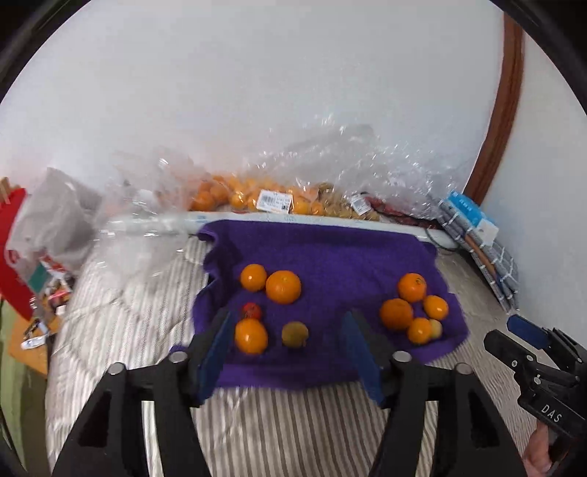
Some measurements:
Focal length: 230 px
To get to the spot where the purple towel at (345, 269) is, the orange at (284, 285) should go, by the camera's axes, 9 cm right, 1 cm up and 7 cm forward.
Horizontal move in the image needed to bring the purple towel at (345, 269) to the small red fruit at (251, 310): left.
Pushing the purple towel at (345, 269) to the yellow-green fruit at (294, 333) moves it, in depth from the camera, closer
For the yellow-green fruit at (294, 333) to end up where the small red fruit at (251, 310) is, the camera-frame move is 4 cm left, 2 cm up and 2 cm forward.
